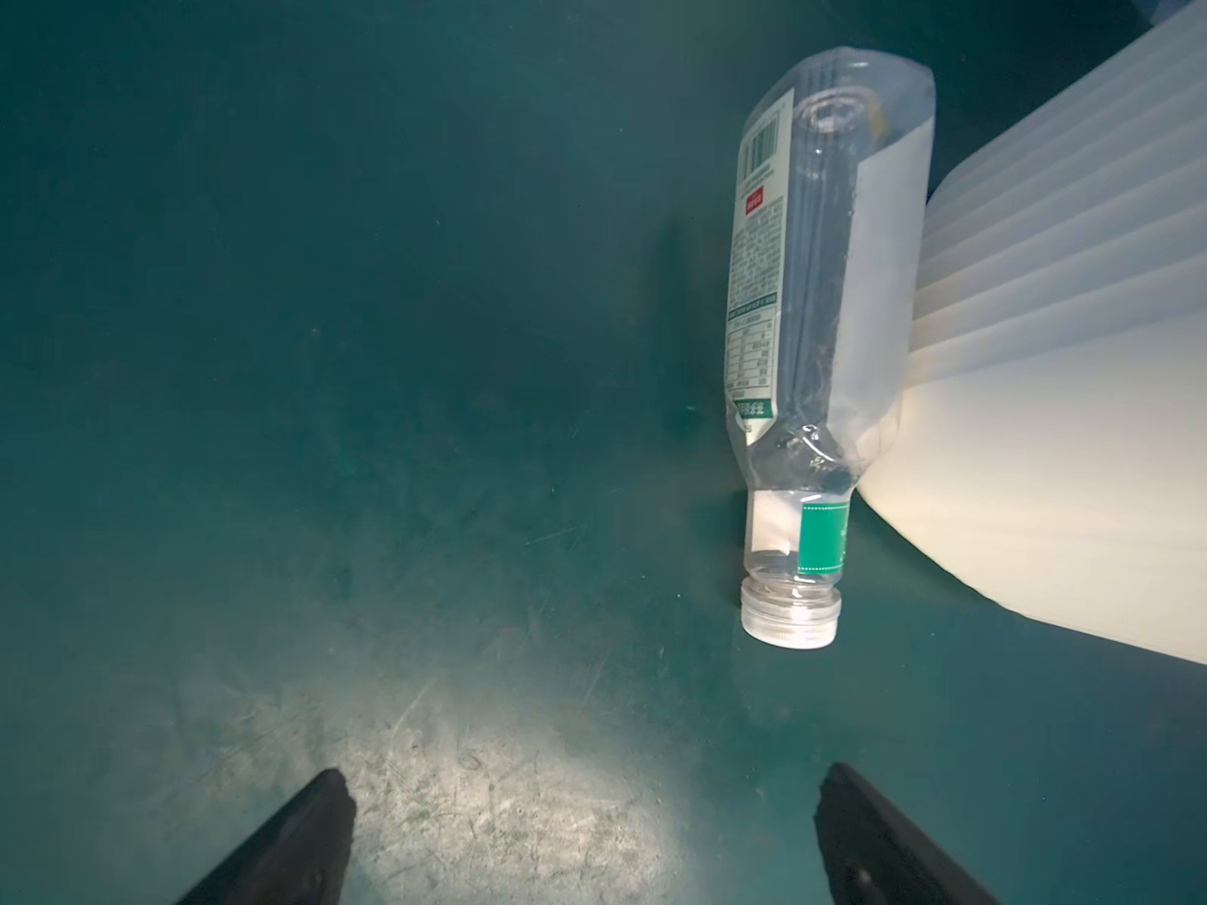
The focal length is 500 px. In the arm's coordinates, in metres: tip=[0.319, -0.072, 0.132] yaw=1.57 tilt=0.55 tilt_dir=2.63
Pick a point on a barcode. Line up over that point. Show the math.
Barcode: at (760, 145)
Spot straight below the gripper: (490, 630)
Gap right in the picture ≈ 0.092 m
Gap up in the picture ≈ 0.173 m
Picture right, in the arm's axes = (cos(yaw), sin(yaw)) = (cos(1.57), sin(1.57)) = (0.001, 1.000)
Picture up, in the arm's axes = (-sin(yaw), cos(yaw)) = (-1.000, 0.001)
Move = gap right * picture right + gap up * picture up = 0.092 * (0.001, 1.000) + 0.173 * (-1.000, 0.001) = (-0.173, 0.092) m
New position = tip + move = (0.319, -0.072) + (-0.173, 0.092) = (0.146, 0.020) m
Length of the move = sqrt((-0.173)^2 + 0.092^2) = 0.196 m
Lined up already (within 0.02 m)? 0.196 >= 0.02, so no
